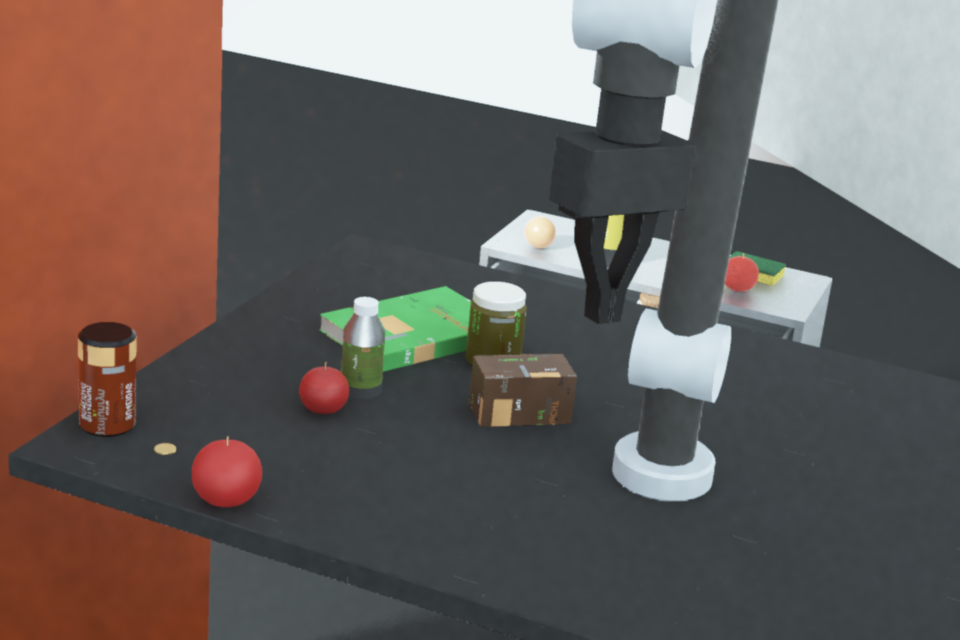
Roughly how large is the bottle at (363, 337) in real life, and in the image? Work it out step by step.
Actual span ≈ 12.9 cm
Edges: (360, 398), (366, 297)
Apparent span = √((366 - 360)² + (398 - 297)²) = 101 px
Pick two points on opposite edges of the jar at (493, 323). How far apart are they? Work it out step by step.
Actual span ≈ 7.2 cm
Edges: (469, 321), (524, 326)
Apparent span = √((524 - 469)² + (326 - 321)²) = 55 px
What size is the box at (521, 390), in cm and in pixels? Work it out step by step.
Actual span ≈ 12.9 cm
Edges: (470, 391), (574, 389)
Apparent span = √((574 - 470)² + (391 - 389)²) = 104 px
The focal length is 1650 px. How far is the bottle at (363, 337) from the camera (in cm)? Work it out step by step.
Distance = focal length · actual span / apparent span = 1650 · 12.9 / 101 = 210.7 cm
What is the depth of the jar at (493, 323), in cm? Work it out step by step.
Distance = focal length · actual span / apparent span = 1650 · 7.2 / 55 = 216.0 cm
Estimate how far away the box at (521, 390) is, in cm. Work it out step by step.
Distance = focal length · actual span / apparent span = 1650 · 12.9 / 104 = 204.7 cm
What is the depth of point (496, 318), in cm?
213.9
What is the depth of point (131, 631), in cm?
276.0
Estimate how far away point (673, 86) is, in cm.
133.2
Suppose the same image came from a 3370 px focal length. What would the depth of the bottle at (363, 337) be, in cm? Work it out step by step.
Distance = focal length · actual span / apparent span = 3370 · 12.9 / 101 = 430.4 cm
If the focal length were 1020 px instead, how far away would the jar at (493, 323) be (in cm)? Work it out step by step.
Distance = focal length · actual span / apparent span = 1020 · 7.2 / 55 = 133.5 cm
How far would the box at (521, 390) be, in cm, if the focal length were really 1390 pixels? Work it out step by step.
Distance = focal length · actual span / apparent span = 1390 · 12.9 / 104 = 172.4 cm
